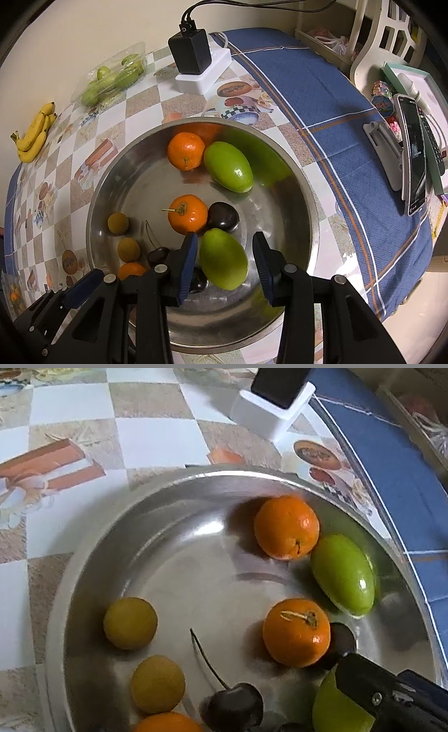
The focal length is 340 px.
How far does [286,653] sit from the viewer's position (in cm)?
16.0

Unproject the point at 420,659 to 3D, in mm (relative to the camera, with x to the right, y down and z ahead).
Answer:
(137, 62, 192)

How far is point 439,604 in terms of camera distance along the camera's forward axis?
268mm

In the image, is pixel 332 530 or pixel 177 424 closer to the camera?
pixel 332 530

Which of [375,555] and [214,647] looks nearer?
[214,647]

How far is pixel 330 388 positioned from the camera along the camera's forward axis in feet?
1.373

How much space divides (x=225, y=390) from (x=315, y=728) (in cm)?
30.3

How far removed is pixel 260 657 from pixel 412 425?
52.8cm

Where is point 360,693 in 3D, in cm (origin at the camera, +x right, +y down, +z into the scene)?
(5.9, 5.5, 12.1)

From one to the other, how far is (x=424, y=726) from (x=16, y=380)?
363 millimetres

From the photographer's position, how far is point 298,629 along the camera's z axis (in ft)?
0.520

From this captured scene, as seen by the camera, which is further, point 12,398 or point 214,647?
point 12,398

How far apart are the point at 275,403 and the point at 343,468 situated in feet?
0.300

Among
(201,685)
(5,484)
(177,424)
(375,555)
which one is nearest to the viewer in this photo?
(201,685)

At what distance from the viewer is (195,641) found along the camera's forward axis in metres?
0.169

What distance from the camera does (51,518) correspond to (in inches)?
7.11

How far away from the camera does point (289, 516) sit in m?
0.192

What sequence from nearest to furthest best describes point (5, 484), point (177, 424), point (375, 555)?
point (5, 484) < point (375, 555) < point (177, 424)

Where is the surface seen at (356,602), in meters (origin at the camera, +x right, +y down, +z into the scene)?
(0.083, 0.027, 0.195)

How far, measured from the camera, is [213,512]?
0.670 ft

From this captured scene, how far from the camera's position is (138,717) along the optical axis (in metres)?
0.137

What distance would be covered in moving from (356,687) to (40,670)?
14.7cm

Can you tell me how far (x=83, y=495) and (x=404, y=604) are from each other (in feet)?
0.734
